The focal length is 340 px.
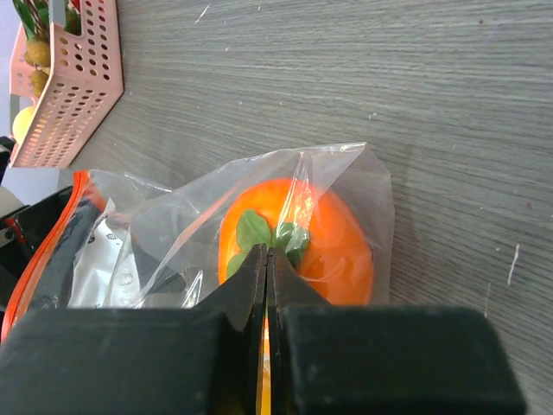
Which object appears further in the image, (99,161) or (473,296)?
(99,161)

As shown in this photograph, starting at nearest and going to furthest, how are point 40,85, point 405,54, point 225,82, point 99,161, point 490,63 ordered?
point 490,63, point 405,54, point 225,82, point 40,85, point 99,161

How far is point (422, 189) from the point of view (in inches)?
6.40

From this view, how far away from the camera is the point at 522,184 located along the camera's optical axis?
0.14 m

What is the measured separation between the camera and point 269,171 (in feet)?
0.77

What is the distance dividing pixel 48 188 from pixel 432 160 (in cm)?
76.4

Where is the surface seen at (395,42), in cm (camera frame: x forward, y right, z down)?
(17.5, 6.4, -8.8)

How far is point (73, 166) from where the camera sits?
586mm

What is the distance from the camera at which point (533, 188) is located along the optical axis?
0.433 ft

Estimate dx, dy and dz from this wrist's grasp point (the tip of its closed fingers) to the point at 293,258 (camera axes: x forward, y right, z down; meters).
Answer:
(-0.008, 0.011, 0.002)

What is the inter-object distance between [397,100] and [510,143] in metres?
0.06

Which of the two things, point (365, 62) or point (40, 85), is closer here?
point (365, 62)

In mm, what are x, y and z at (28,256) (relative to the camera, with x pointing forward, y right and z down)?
(241, -175, 32)

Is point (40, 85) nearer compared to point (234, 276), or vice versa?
point (234, 276)

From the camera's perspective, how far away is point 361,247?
0.486 feet

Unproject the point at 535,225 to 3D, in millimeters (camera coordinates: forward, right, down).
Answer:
(131, 103, 5)

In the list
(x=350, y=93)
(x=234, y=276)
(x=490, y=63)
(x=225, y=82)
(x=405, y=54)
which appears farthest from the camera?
(x=225, y=82)

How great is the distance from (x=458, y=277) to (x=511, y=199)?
40mm

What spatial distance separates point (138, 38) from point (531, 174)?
429 mm

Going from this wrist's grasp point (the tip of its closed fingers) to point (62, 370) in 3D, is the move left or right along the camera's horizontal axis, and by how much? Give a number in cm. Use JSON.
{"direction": "left", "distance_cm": 1.7}

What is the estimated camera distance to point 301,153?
0.698ft

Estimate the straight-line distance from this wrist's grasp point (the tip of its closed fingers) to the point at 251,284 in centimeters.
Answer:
5.3

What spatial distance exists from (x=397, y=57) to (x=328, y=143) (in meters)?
0.06

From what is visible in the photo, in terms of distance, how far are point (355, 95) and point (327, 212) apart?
0.266 ft

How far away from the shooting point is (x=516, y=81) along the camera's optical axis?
0.451 ft

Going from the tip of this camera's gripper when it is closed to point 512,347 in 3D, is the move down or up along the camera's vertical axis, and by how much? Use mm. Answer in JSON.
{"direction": "down", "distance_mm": 37}

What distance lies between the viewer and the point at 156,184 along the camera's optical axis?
1.170 feet
